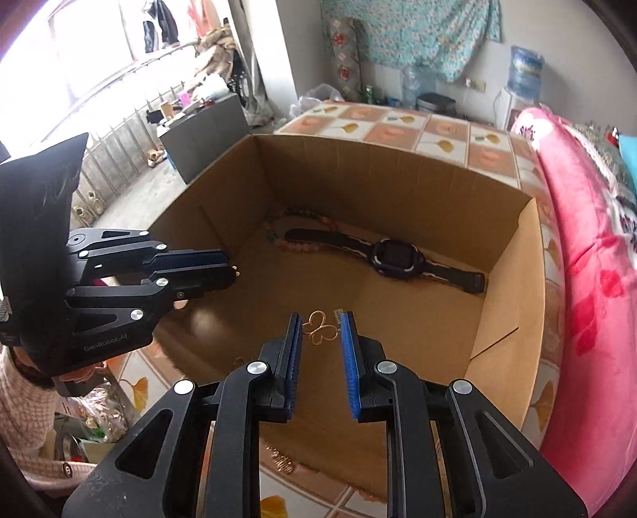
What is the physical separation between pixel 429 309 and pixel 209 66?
205.8 centimetres

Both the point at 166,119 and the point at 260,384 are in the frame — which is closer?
the point at 260,384

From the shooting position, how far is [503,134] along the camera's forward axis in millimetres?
397

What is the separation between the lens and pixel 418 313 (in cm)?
22.0

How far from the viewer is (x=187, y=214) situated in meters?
0.20

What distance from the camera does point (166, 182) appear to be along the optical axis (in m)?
1.46

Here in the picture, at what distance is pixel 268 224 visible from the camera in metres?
0.31

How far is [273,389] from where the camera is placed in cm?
6.9

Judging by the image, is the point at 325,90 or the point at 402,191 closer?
the point at 402,191

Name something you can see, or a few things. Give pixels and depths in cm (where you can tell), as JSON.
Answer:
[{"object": "gold chain", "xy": [279, 458]}, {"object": "open cardboard box", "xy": [514, 319]}, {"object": "bead necklace", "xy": [295, 223]}, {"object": "dark watch", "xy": [392, 255], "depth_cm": 24.6}, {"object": "pink bedspread", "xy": [589, 279]}]

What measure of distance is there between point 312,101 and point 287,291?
1.58 meters

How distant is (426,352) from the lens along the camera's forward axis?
19.8 cm

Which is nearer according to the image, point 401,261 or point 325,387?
point 325,387

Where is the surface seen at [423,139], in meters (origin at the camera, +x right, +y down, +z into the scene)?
(0.188, -0.236, 0.404)

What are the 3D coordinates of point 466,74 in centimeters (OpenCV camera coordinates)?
(103.5, -137.3, 117.1)

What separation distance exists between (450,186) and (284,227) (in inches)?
7.99

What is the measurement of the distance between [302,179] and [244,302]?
157 millimetres

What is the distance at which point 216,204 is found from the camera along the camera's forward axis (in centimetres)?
23.3
